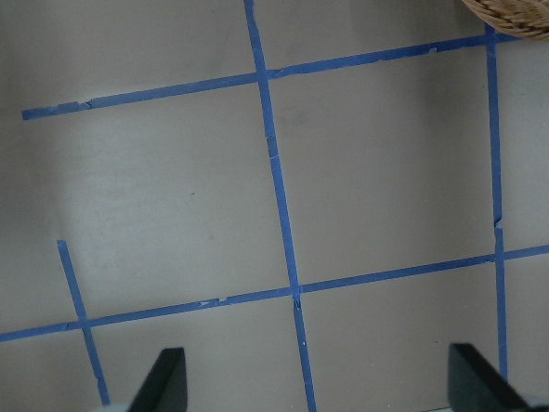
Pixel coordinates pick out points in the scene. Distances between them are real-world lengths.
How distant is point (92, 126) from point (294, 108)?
0.207 meters

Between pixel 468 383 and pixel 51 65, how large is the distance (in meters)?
0.452

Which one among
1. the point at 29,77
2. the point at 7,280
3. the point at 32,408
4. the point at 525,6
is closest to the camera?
the point at 525,6

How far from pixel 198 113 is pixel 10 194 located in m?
0.216

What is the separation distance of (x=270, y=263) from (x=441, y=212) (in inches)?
7.75

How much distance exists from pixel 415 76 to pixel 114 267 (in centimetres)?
37.9

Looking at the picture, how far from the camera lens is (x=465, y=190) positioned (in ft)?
1.528

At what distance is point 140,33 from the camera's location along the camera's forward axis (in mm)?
422

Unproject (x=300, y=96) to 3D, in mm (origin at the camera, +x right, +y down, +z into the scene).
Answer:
(27, -112, 439)

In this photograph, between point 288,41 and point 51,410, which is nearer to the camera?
point 288,41

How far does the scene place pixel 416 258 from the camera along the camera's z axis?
1.589ft

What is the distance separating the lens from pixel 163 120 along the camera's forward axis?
442 millimetres

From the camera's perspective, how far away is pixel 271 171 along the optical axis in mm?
457

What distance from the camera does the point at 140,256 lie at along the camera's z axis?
0.477m

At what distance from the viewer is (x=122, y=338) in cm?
49.9

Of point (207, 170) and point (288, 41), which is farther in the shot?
point (207, 170)

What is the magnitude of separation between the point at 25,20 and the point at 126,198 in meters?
0.196

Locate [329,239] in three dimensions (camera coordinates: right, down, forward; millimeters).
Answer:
(61, 37, 477)

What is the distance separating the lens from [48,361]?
50.2cm

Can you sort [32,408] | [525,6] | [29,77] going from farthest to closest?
[32,408] → [29,77] → [525,6]

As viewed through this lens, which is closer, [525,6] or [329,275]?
[525,6]

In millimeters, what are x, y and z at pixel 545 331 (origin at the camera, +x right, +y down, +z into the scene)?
(325, 150, 511)

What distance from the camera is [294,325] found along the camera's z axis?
1.648 ft
